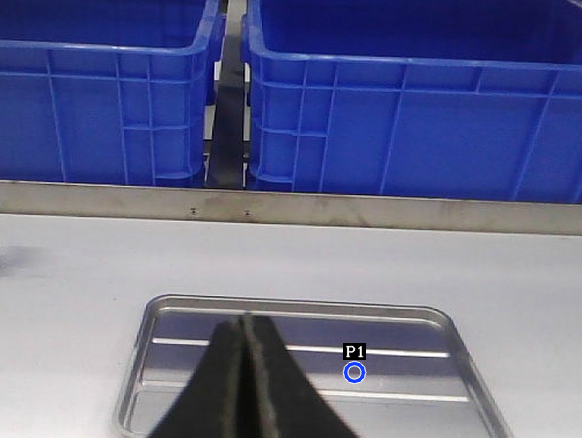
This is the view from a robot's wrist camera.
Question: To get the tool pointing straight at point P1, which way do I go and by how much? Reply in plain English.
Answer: Depth aside, aligning with point P1 needs a move of 0.078 meters right and 0.174 meters down.

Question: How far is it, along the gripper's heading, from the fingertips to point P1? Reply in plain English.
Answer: The gripper's remaining advance to be level with point P1 is 0.232 meters.

